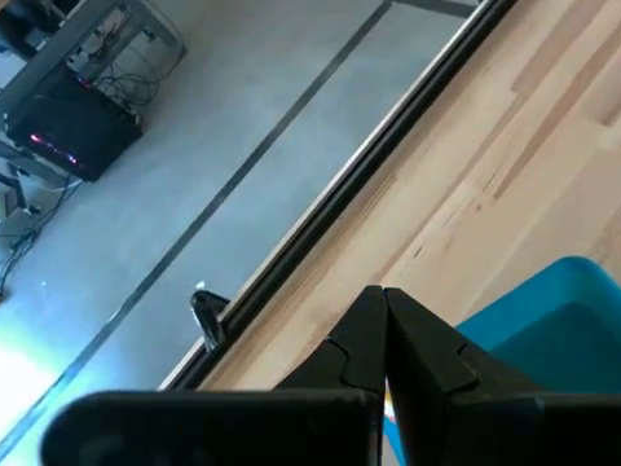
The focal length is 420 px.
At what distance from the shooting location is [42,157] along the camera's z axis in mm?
2665

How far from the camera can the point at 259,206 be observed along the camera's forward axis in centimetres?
192.6

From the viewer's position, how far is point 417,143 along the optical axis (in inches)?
18.66

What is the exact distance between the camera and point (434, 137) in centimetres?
46.5

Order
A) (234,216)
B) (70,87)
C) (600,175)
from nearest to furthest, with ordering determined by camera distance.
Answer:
(600,175), (234,216), (70,87)

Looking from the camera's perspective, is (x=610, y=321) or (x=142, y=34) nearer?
(x=610, y=321)

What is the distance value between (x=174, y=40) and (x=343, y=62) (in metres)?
1.547

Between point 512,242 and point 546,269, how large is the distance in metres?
0.040

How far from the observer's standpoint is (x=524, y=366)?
319mm

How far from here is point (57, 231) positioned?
2.798 metres

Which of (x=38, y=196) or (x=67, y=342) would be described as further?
(x=38, y=196)

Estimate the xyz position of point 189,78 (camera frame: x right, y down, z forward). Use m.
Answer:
(-0.783, -1.013, 2.832)

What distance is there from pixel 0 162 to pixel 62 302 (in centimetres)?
144.3

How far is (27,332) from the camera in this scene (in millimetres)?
2426

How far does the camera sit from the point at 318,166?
184.1cm

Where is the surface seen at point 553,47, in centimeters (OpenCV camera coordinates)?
(26.6, -20.4, 43.5)

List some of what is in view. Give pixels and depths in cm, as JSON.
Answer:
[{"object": "teal bin", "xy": [581, 322], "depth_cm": 31.1}]

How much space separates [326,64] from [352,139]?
0.588 m
